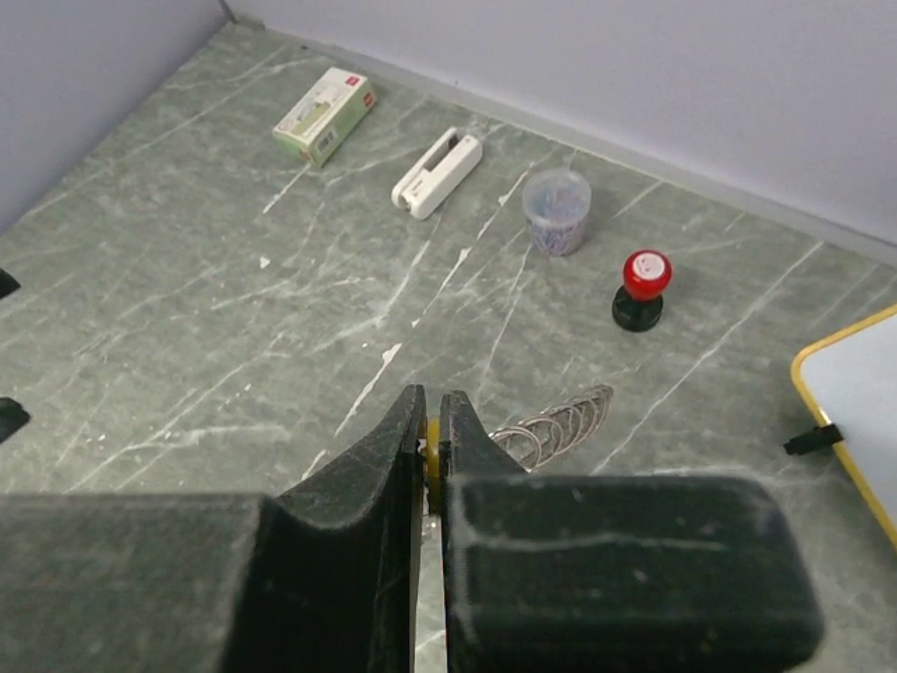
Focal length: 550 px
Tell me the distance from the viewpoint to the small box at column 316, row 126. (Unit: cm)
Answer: 58.7 cm
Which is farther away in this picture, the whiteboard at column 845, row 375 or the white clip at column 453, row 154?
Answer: the white clip
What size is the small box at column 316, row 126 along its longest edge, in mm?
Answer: 117 mm
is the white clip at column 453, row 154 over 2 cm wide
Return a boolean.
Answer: true
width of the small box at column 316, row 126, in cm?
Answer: 6.2 cm
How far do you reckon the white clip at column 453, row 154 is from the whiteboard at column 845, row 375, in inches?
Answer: 15.2 in
